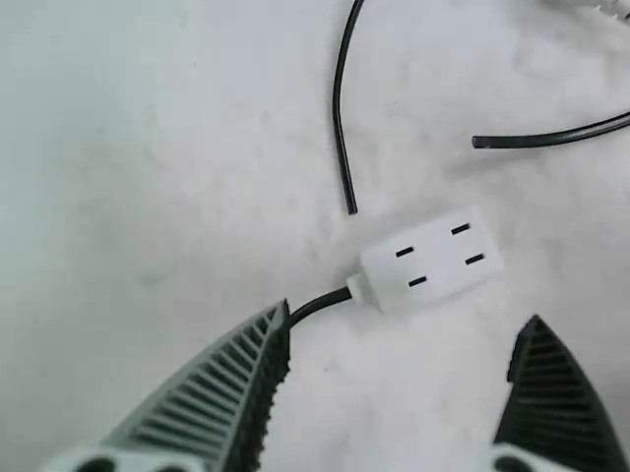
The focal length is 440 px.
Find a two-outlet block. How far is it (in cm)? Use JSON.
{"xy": [430, 260], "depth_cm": 16.2}
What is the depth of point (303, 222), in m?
0.190
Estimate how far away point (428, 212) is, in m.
0.181
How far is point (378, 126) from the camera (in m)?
0.189
